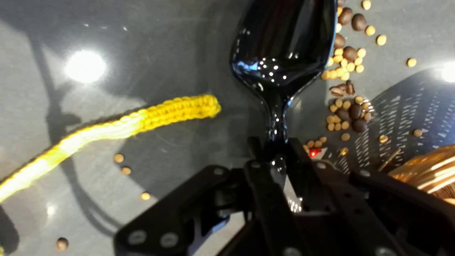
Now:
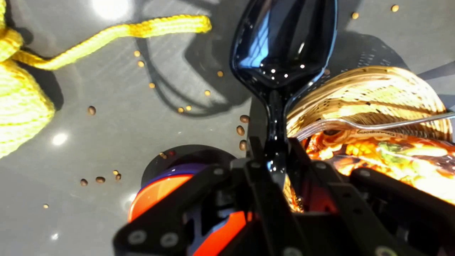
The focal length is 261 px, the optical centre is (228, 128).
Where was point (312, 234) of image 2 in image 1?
on the gripper
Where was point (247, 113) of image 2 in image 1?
hidden
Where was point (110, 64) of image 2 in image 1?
[82, 178]
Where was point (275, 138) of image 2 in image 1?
moved
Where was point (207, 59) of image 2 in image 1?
[219, 149]
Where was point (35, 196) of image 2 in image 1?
out of view
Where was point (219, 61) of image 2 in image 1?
[236, 149]
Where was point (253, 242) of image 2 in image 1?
on the gripper
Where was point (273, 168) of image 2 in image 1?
moved
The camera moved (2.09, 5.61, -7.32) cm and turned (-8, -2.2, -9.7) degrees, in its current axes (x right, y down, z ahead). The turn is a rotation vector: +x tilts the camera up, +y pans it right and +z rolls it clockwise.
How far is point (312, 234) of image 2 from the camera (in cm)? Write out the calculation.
Same point in image 1: it moves with the camera, so can't triangulate
Estimated depth ≈ 8.6 cm
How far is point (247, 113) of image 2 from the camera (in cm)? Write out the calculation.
Same point in image 1: hidden, so can't triangulate
Estimated depth ≈ 28.0 cm
